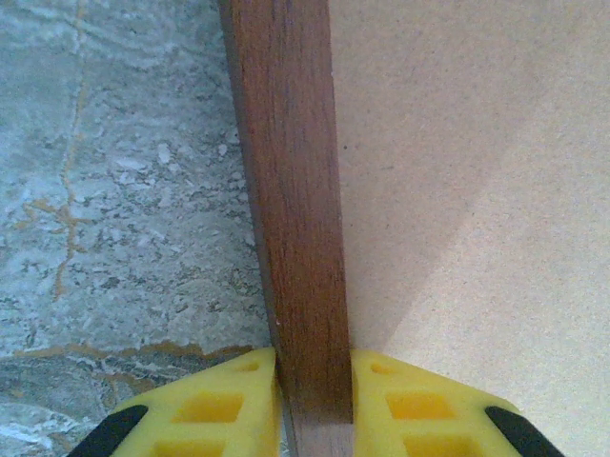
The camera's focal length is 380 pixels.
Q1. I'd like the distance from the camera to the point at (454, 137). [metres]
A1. 0.087 m.

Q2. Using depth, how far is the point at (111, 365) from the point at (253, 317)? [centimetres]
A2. 3.3 cm.

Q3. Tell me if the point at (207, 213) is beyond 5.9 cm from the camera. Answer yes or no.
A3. Yes.

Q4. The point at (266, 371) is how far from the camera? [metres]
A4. 0.076 m.

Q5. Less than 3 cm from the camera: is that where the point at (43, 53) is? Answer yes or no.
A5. No.

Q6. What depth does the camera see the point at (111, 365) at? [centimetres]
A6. 8.3 cm.

